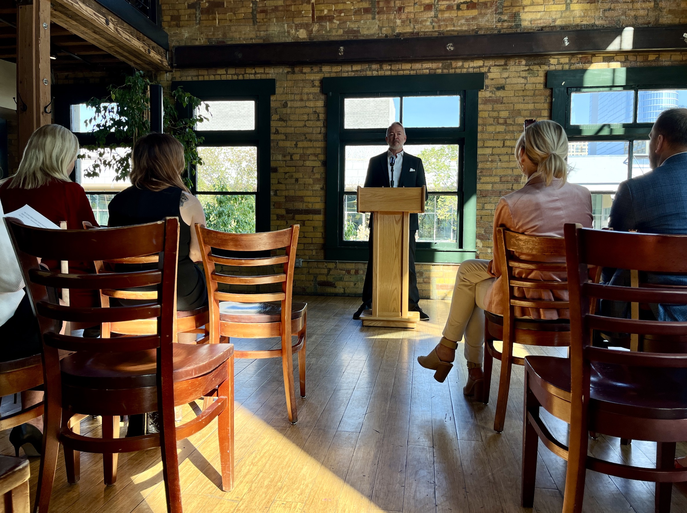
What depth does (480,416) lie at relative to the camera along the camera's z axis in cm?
247

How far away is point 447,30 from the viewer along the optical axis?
601 centimetres

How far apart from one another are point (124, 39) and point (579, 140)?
563 centimetres

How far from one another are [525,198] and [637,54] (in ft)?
16.1

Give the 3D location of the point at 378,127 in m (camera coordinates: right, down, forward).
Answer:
(0.46, -1.70, 6.28)

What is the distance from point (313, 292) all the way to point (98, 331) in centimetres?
420

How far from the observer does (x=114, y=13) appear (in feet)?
17.0

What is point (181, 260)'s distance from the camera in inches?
95.3

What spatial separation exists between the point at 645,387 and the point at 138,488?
1.75 metres

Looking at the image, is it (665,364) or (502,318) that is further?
(502,318)

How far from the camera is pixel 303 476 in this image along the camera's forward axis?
1.86 metres

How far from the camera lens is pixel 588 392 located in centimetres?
129

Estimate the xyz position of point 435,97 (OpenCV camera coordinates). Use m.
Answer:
(1.18, -2.05, 6.13)

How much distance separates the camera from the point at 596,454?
2074mm

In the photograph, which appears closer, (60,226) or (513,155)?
(60,226)

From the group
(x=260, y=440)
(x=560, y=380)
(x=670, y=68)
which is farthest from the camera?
(x=670, y=68)

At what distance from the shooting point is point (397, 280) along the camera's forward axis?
441 centimetres

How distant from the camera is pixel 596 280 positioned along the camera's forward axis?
6.88 ft

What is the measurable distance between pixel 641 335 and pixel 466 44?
4986mm

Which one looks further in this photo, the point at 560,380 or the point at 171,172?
the point at 171,172

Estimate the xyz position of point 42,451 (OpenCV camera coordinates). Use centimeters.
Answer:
(-91, 59, 144)

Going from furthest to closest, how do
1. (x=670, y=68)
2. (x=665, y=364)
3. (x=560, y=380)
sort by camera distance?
(x=670, y=68) → (x=560, y=380) → (x=665, y=364)

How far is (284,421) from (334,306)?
3335 millimetres
